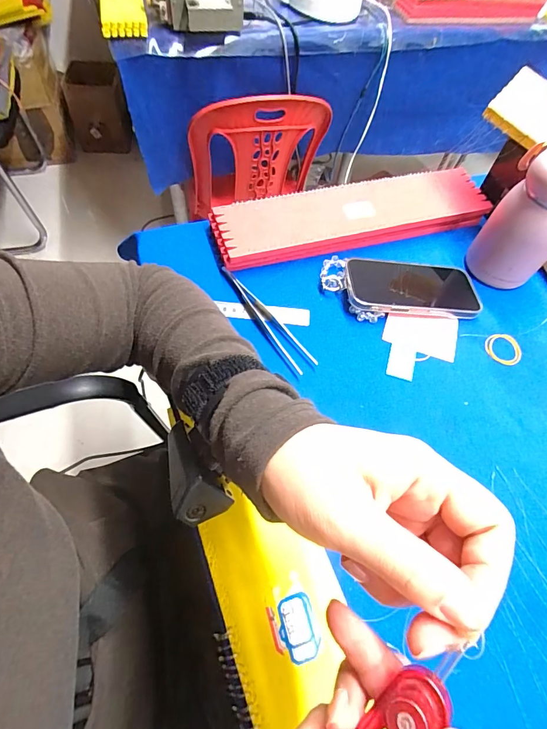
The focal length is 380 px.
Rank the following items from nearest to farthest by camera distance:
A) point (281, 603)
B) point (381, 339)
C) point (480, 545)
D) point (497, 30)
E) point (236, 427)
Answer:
point (480, 545)
point (236, 427)
point (281, 603)
point (381, 339)
point (497, 30)

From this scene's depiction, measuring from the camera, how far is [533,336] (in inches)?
16.51

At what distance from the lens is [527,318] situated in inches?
16.99

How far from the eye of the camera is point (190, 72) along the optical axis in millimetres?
827

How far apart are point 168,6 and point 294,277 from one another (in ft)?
2.293

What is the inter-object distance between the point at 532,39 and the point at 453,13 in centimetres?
25.5

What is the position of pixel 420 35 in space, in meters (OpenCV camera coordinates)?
(0.347, -0.774, 0.880)

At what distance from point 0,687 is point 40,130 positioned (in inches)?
77.72

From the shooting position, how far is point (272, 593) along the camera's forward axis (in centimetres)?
26.9

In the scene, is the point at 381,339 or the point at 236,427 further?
the point at 381,339

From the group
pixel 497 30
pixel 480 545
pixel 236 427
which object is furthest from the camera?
pixel 497 30

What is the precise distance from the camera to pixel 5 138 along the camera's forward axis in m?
1.193

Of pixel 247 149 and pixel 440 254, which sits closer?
pixel 440 254

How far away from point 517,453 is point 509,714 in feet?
0.632

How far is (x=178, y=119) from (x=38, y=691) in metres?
1.024

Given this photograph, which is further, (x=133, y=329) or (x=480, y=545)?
(x=133, y=329)

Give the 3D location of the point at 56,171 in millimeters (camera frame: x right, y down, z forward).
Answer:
(-1025, -912, 1780)

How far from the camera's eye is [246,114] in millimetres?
829

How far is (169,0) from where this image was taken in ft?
2.365

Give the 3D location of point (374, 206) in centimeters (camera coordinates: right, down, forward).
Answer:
(12.6, -19.8, 47.0)

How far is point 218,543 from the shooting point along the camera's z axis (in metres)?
0.280

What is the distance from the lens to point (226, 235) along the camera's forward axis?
429mm

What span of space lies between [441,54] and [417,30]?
0.307ft
